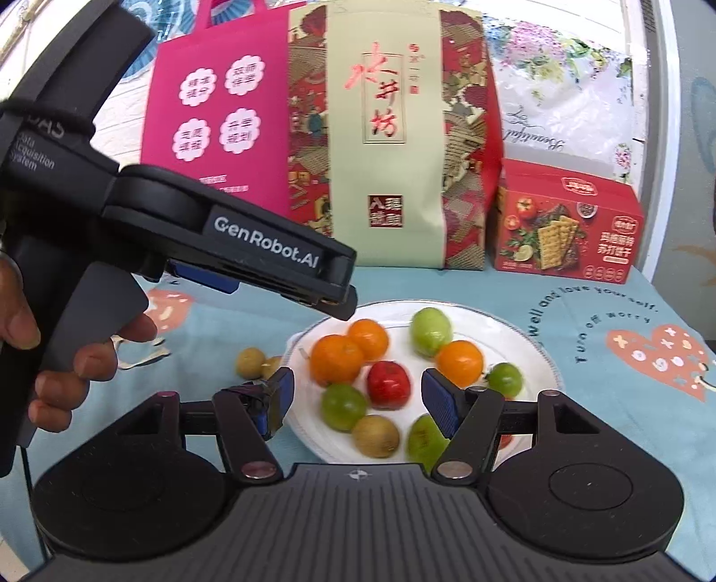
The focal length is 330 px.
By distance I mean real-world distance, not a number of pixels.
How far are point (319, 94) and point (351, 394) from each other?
12.95 inches

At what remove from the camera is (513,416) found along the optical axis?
8.1 cm

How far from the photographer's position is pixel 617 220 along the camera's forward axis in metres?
0.34

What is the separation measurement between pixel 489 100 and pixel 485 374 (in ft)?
1.10

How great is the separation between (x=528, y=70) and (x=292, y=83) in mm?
385

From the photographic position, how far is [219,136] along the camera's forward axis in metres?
0.43

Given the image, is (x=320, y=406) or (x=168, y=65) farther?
(x=168, y=65)

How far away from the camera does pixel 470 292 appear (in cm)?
36.7

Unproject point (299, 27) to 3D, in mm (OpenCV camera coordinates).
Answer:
(-74, -324, 312)

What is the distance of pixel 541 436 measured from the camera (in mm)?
63

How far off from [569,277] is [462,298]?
18.3cm

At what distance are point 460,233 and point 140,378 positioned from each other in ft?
1.23

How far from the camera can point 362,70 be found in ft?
1.05

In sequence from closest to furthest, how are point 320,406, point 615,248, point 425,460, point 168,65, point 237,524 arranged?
point 237,524 < point 425,460 < point 320,406 < point 615,248 < point 168,65

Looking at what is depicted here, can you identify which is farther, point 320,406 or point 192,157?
point 192,157

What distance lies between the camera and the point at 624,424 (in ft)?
0.59

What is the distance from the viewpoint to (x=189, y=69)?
1.349 feet

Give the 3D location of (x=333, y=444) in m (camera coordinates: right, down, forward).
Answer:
(-0.015, 0.091, 0.183)

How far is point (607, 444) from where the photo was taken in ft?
0.17

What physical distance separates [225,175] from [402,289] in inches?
11.85

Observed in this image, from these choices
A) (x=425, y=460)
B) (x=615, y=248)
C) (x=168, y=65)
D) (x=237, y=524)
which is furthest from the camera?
(x=168, y=65)

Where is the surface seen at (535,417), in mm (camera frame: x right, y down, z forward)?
(48, 35, 77)

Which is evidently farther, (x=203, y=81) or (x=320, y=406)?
(x=203, y=81)
